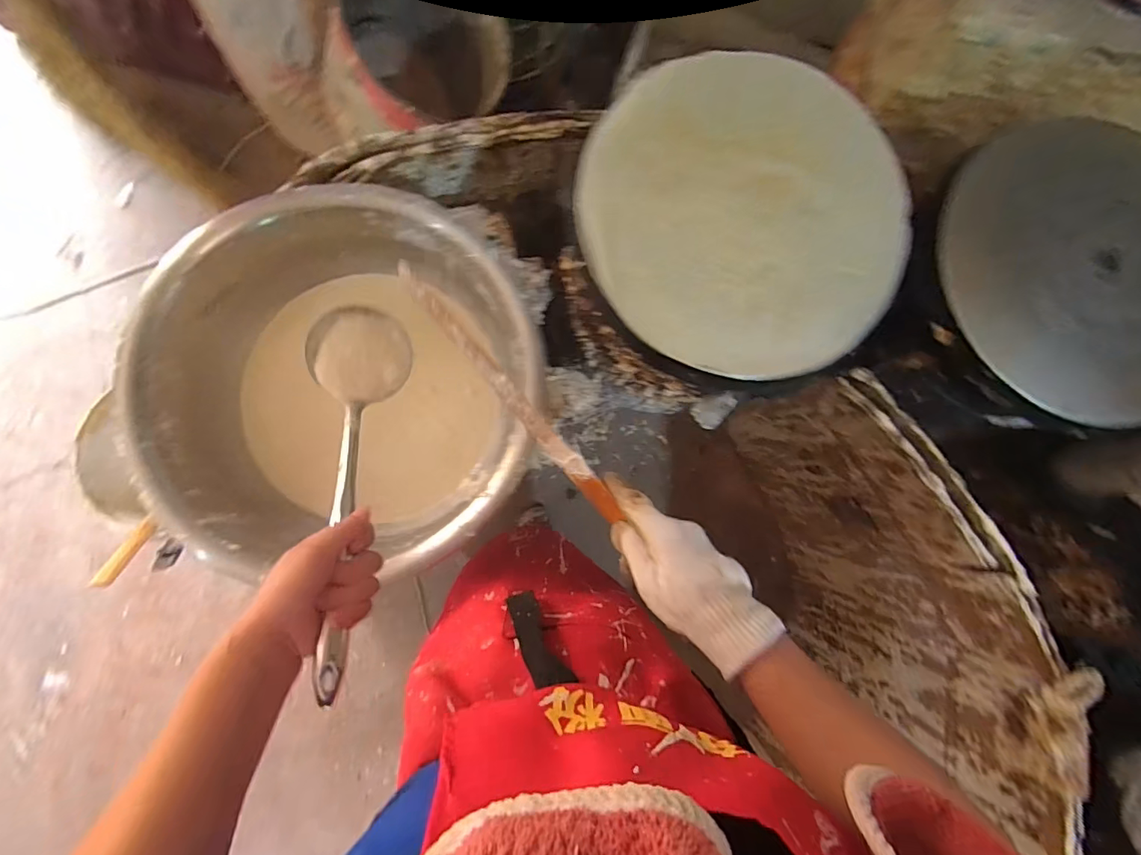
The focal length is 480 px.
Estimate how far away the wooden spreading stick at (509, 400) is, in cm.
45.3
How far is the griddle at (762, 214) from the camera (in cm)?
53.5
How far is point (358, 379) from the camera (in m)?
0.391
